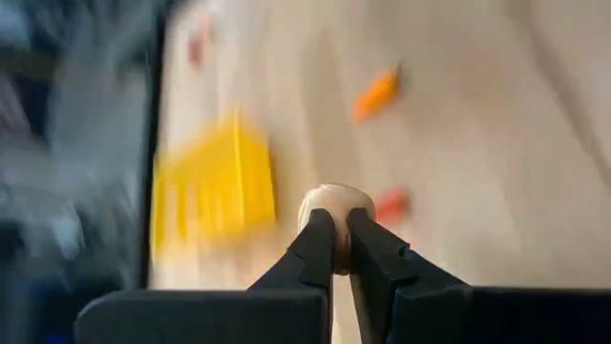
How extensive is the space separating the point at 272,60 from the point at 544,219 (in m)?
0.318

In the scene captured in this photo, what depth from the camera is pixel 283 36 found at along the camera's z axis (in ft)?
1.245

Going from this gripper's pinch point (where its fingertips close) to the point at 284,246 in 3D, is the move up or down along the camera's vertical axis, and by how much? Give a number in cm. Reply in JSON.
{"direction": "down", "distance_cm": 5.0}

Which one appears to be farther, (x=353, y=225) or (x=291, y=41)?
(x=291, y=41)

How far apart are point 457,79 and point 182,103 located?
1.352 feet

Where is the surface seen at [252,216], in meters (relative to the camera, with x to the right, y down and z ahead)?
(-0.048, 0.036, 0.270)

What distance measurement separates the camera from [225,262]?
1.129 feet

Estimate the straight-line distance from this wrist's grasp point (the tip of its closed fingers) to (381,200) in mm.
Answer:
149

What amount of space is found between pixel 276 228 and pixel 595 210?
0.240m

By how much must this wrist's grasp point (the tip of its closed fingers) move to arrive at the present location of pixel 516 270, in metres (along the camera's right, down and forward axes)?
(0.116, 0.039, 0.076)

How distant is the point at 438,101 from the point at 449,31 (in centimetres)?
6.2

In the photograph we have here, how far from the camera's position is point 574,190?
0.586ft

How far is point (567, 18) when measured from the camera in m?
0.202

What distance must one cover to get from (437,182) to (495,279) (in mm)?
73

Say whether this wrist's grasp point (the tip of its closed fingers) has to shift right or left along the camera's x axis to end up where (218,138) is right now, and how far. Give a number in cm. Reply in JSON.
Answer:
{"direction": "left", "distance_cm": 10.5}

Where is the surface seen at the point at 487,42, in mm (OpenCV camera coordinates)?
(134, -99, 229)

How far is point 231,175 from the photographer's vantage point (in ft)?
1.143

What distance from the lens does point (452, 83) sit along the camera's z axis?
238mm

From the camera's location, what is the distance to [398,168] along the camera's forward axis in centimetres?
24.8

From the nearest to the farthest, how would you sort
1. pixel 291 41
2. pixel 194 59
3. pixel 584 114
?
pixel 584 114, pixel 291 41, pixel 194 59

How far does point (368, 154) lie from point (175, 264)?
29.4 centimetres

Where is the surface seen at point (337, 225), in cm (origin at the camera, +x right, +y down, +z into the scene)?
(0.9, 1.6, 9.8)

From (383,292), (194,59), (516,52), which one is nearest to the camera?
(383,292)

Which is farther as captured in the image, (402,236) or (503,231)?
(402,236)

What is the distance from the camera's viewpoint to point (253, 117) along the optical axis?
0.378 m

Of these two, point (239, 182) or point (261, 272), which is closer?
point (239, 182)

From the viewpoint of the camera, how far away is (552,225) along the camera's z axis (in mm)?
181
